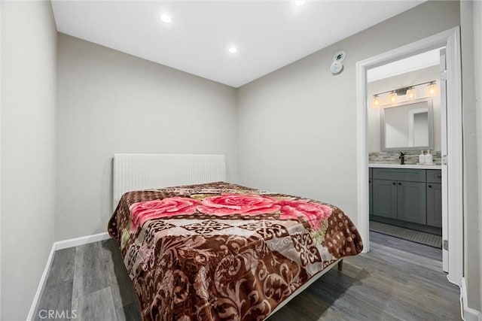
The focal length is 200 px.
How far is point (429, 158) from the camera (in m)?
3.09
